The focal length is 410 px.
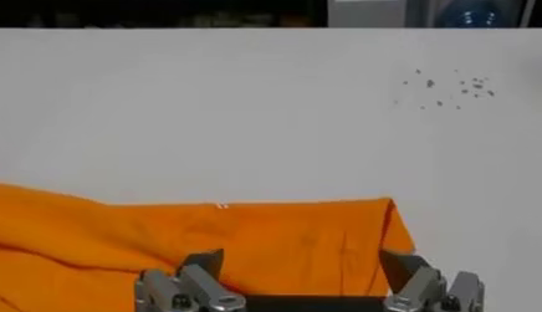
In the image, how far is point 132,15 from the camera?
7.260 feet

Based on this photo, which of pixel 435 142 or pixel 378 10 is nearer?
pixel 435 142

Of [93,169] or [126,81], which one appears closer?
[93,169]

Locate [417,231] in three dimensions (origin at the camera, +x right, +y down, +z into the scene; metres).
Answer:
(0.124, 0.065, 0.341)

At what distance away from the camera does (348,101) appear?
495 mm

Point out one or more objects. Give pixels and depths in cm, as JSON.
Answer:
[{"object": "shirt", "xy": [192, 241], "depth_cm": 35.8}]

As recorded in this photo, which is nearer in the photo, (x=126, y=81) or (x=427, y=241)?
(x=427, y=241)

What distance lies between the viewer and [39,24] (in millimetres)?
2384

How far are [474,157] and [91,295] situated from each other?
1.217 feet

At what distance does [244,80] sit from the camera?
1.842ft

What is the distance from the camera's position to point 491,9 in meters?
1.536

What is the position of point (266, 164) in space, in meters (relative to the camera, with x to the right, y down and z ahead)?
(-0.004, 0.009, 0.430)

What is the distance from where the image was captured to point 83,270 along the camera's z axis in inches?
13.97

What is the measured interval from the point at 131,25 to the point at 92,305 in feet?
7.186

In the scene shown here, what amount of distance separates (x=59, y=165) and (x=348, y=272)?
1.162 feet

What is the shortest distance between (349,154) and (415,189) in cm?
7.8

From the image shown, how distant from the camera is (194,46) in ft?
2.168

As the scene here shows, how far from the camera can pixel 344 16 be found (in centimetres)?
159.9
